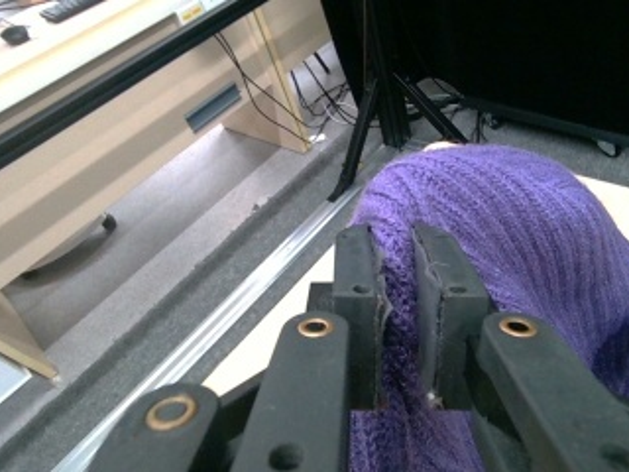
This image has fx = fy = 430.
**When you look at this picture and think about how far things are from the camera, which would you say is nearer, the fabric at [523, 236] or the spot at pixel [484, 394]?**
the spot at pixel [484, 394]

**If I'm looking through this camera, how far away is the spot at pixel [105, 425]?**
1.155 meters

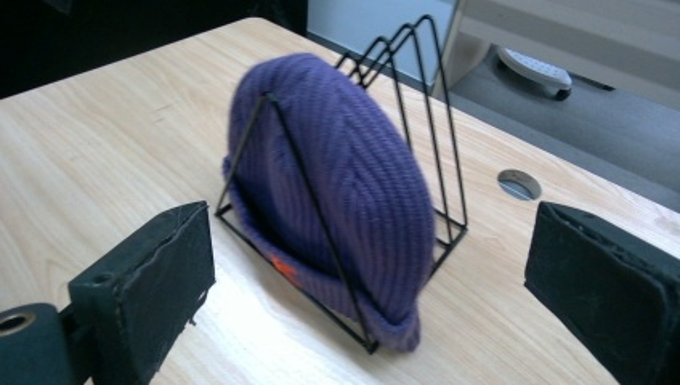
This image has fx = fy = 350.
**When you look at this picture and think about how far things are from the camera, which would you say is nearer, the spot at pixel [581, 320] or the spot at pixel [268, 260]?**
the spot at pixel [581, 320]

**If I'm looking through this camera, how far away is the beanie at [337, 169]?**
0.180 meters

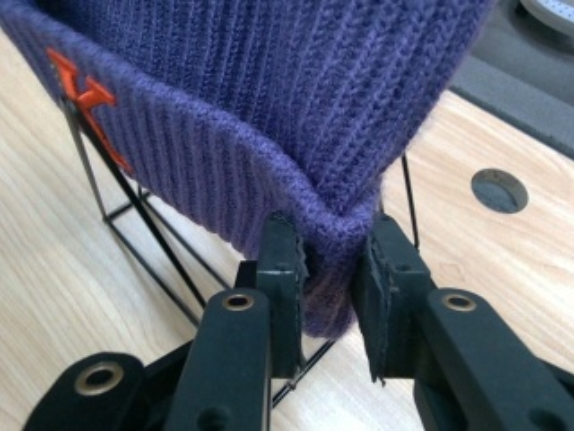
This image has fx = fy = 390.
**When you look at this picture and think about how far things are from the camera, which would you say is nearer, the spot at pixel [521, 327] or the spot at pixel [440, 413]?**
the spot at pixel [440, 413]

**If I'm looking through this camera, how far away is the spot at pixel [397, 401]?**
0.242 meters

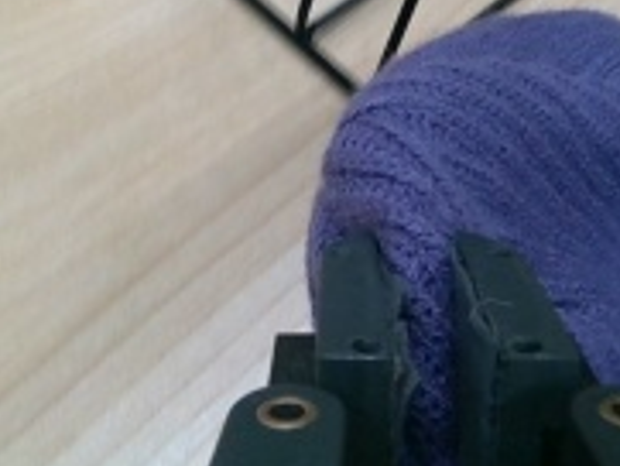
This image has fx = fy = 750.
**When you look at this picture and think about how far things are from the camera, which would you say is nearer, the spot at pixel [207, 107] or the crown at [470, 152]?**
the crown at [470, 152]

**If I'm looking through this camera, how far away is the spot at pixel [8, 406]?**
0.186 meters

